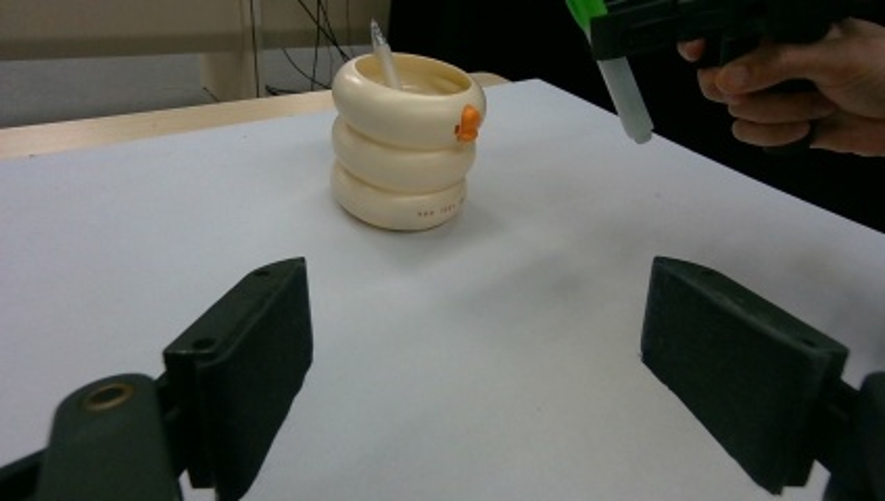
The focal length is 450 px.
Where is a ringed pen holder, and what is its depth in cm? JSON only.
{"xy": [408, 128], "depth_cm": 26.9}
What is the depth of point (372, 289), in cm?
27.6
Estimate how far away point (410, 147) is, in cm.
27.9
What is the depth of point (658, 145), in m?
0.545
